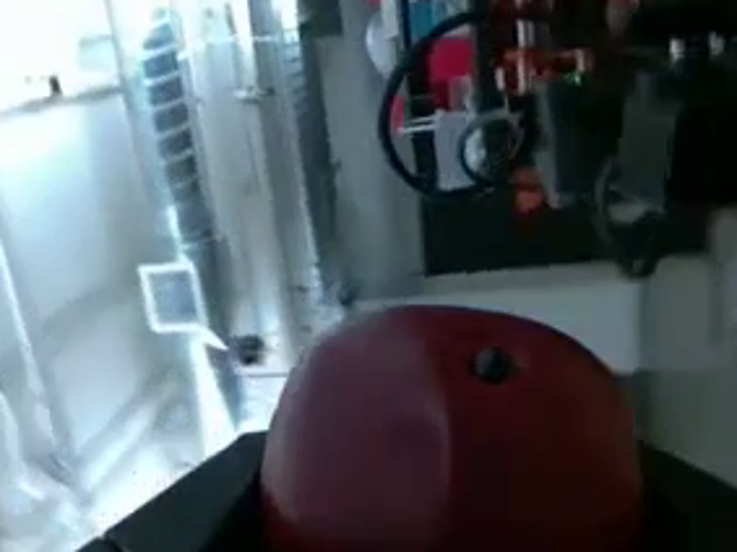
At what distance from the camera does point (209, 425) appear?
455.0 cm
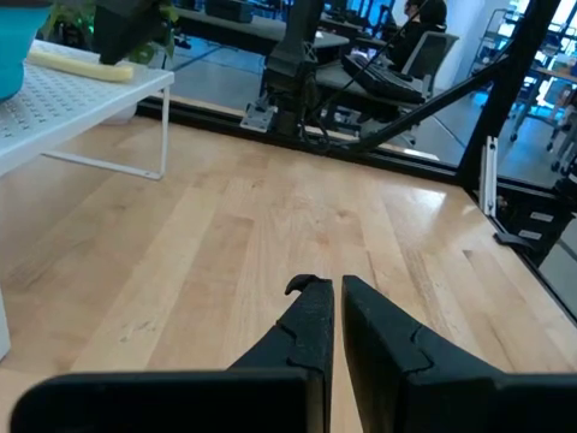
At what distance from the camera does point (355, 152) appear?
73.5 cm
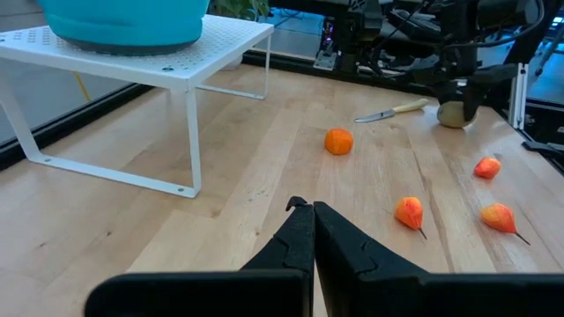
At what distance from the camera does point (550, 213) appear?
36.0 cm
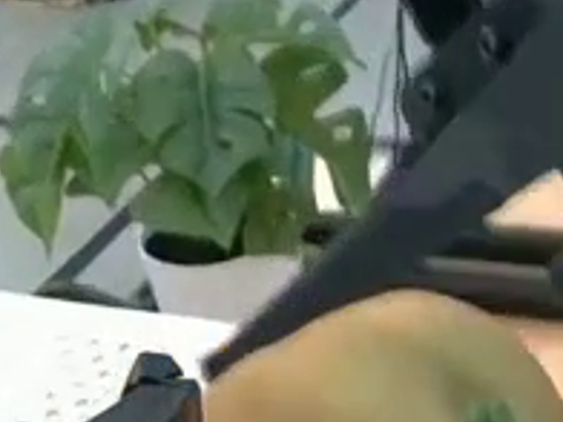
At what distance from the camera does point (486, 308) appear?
57.5 cm
